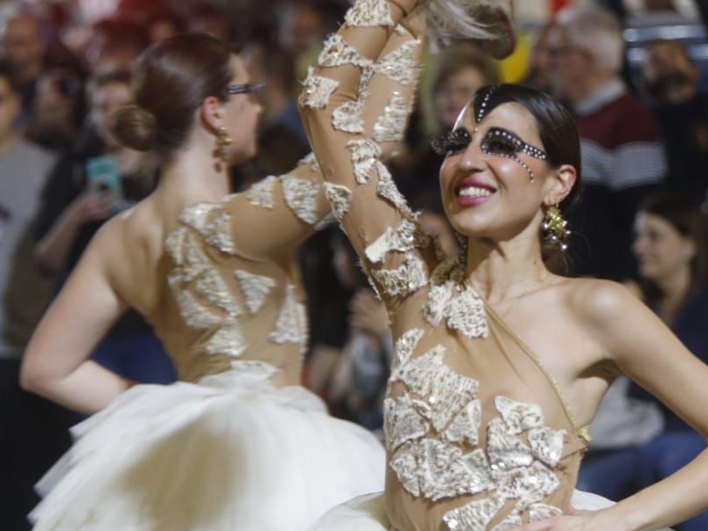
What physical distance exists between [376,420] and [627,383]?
3.39 ft

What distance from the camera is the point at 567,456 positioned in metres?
3.43

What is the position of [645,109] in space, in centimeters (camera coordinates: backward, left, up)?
(-739, -124, 66)

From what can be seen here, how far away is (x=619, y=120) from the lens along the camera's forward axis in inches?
285

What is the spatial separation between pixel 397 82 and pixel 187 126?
128 centimetres

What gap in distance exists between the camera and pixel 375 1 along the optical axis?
3635 millimetres

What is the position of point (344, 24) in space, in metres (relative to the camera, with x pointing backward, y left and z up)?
(-3.66, 0.02, 0.50)

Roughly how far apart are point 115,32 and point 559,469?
250 inches

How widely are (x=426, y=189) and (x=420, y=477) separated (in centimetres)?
413

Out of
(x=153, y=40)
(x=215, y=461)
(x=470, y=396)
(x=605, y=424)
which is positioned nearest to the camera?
(x=470, y=396)

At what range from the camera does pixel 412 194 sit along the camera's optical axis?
760cm

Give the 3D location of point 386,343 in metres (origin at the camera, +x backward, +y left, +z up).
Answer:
(-7.16, -0.13, -0.32)

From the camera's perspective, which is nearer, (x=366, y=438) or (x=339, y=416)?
(x=366, y=438)

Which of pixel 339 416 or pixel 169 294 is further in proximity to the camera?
pixel 339 416

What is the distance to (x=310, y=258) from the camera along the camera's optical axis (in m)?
7.85

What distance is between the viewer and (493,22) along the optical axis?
385 centimetres

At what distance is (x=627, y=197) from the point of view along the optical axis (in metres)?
7.19

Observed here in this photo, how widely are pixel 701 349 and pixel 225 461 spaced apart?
2.57m

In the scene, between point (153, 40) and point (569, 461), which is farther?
point (153, 40)

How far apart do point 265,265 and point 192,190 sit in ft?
1.04

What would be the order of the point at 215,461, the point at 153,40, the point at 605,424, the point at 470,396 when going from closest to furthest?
1. the point at 470,396
2. the point at 215,461
3. the point at 605,424
4. the point at 153,40

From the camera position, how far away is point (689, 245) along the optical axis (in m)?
6.65

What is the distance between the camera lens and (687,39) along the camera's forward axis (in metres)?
9.65
